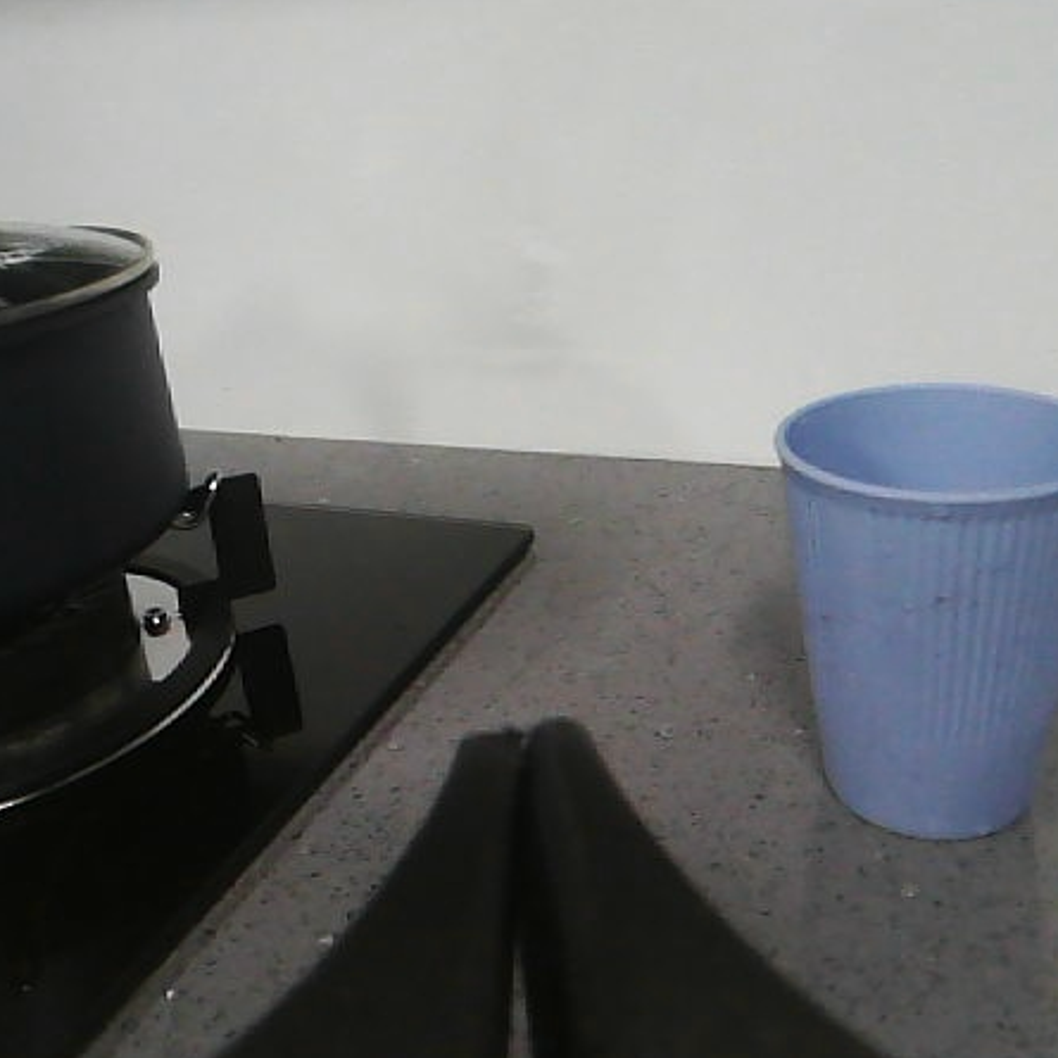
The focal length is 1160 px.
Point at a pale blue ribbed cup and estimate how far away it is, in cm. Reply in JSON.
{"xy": [945, 502], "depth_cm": 26.1}
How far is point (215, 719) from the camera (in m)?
0.394
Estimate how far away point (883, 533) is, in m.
0.271
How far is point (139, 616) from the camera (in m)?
0.441
